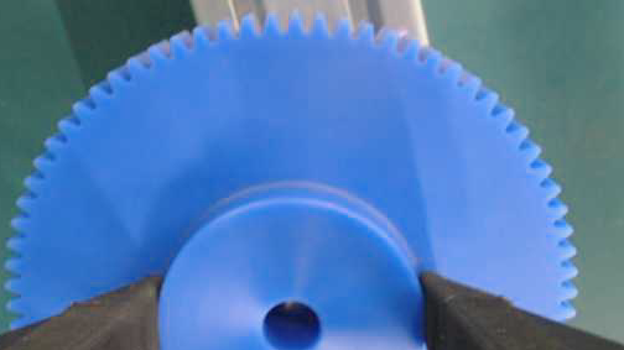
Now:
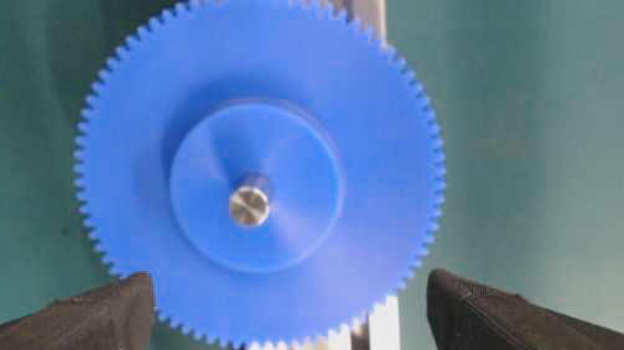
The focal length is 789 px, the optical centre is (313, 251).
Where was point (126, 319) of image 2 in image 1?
on the gripper
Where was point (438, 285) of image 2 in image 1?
on the gripper
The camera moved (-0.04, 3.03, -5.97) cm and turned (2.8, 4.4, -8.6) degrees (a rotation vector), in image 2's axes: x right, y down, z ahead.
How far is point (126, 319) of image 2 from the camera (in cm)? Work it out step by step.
In image 1: it moves with the camera, so can't triangulate
Depth ≈ 14.5 cm
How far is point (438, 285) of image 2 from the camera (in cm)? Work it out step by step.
In image 1: it moves with the camera, so can't triangulate
Depth ≈ 15.2 cm
